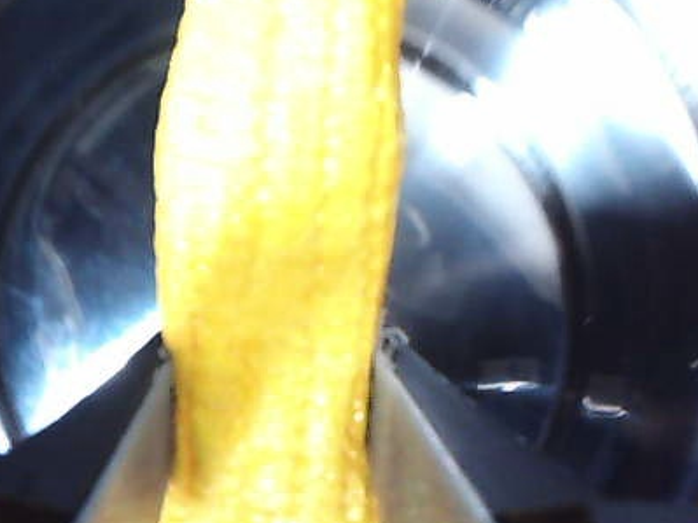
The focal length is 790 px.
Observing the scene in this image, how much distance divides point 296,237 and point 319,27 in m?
0.029

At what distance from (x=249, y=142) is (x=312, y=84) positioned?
0.46 inches

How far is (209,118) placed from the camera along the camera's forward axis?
0.105 m

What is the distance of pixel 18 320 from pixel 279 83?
0.118 meters

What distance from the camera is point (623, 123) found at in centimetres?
16.8

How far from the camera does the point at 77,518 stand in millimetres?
83

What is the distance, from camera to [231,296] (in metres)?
0.110

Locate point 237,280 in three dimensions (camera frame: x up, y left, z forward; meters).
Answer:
(-0.003, 0.016, 0.109)

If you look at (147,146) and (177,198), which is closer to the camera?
(177,198)

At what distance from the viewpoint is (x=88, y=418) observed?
9.7cm

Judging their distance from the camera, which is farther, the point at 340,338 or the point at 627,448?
the point at 627,448

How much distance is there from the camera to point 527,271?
0.637 feet

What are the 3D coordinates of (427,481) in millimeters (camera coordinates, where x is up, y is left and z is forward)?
(-29, -10, 107)

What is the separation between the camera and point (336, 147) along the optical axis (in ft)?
0.351

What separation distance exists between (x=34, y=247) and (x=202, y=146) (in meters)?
0.101

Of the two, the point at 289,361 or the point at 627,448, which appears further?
the point at 627,448

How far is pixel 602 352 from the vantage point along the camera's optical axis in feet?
0.615
